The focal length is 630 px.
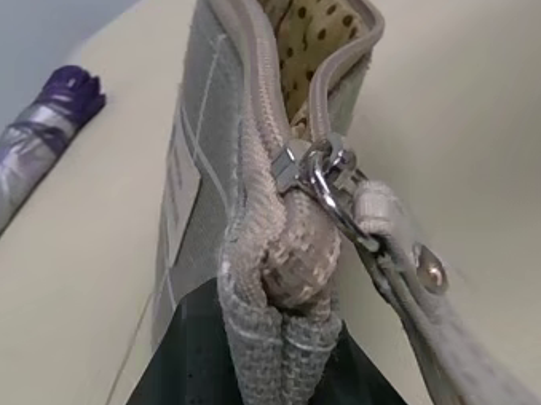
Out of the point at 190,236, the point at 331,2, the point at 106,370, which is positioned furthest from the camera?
the point at 106,370

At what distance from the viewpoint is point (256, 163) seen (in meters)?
0.080

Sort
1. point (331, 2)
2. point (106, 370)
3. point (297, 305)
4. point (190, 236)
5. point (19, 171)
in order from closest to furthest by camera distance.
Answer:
point (297, 305), point (190, 236), point (331, 2), point (106, 370), point (19, 171)

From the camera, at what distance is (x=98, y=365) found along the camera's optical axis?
0.792 ft

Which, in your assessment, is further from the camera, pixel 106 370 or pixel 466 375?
pixel 106 370

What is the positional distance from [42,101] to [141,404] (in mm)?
479

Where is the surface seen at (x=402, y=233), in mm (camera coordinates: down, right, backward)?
(3, 13, -66)

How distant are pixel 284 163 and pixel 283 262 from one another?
0.017 meters

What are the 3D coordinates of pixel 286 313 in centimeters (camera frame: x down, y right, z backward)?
(1.2, 0.2, -6.5)

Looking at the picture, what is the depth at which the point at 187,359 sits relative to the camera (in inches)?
2.66

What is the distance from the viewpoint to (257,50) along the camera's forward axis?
0.361ft

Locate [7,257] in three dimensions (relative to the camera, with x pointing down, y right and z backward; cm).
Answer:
(3.7, -17.7, -40.6)

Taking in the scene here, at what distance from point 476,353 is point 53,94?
1.593 feet

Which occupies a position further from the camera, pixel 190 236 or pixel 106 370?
pixel 106 370

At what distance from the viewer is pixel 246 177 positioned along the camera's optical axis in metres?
0.079

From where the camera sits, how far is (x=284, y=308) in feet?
0.214

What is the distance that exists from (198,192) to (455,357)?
0.086 metres

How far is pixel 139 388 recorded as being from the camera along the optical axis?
68 mm

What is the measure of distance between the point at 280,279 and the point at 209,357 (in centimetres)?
1.3

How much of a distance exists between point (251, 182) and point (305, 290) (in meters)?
0.018

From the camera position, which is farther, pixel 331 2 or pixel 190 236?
pixel 331 2

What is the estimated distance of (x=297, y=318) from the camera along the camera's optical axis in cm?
6.5

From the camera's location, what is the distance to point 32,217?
432 mm
